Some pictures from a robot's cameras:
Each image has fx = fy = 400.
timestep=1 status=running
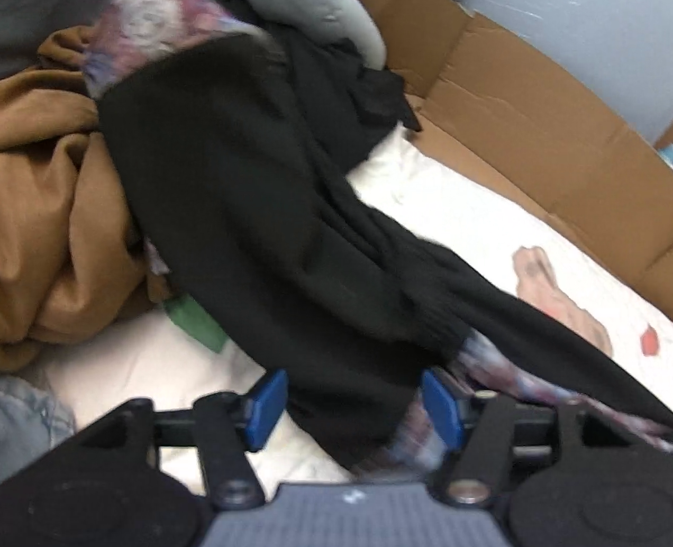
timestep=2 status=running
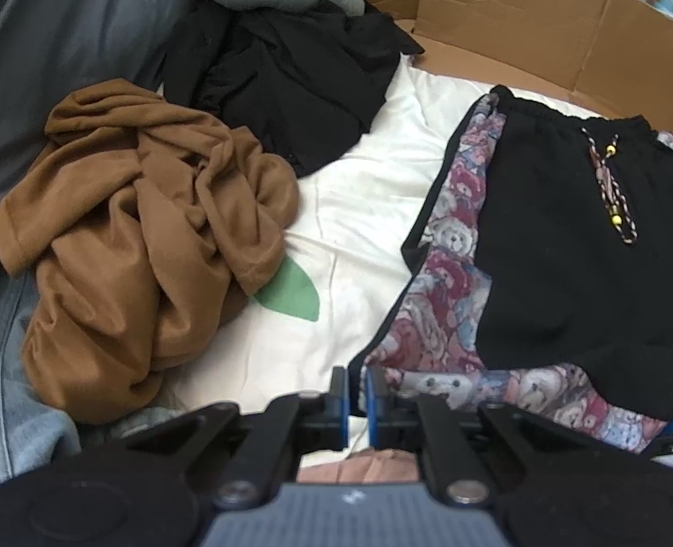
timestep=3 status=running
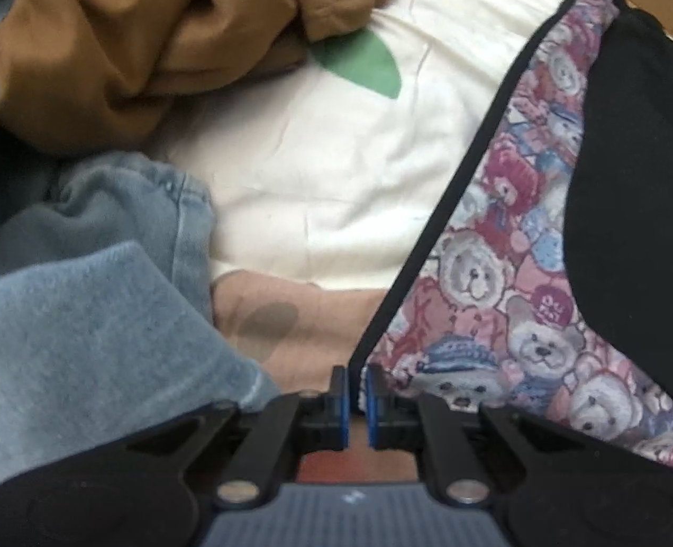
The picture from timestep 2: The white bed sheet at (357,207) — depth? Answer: 35.4 centimeters
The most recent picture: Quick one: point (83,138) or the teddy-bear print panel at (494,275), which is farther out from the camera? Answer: The teddy-bear print panel at (494,275)
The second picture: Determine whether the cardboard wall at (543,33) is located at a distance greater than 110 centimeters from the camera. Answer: No
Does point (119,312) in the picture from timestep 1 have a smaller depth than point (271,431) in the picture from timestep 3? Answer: No
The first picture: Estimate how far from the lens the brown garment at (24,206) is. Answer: 15.9 centimeters
